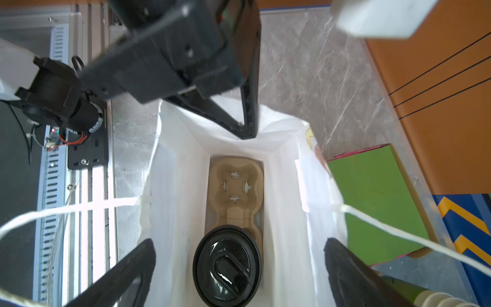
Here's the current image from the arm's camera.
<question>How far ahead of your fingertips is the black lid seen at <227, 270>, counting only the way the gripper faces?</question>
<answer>Approximately 71 millimetres</answer>
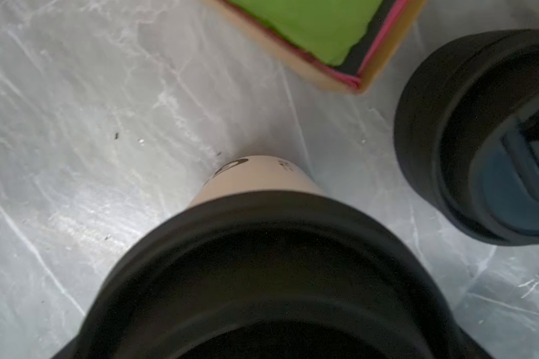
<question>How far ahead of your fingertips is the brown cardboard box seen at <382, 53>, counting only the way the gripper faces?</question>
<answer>Approximately 59 millimetres</answer>
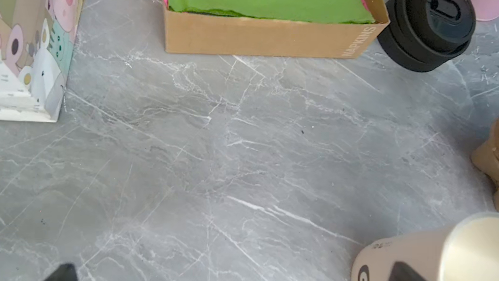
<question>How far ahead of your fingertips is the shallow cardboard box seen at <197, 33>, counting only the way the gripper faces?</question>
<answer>Approximately 211 millimetres</answer>
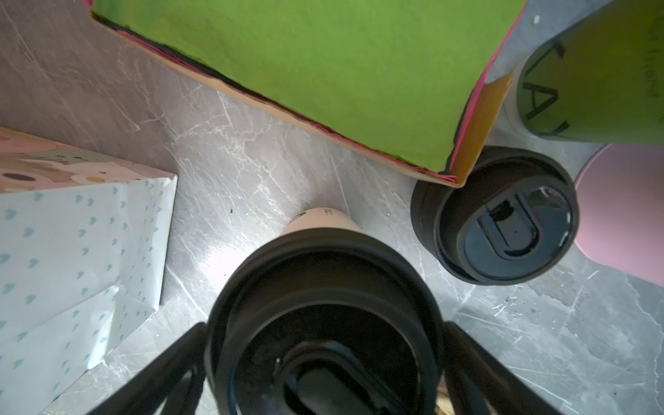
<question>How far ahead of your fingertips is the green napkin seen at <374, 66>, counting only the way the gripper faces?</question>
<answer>Approximately 91 millimetres</answer>
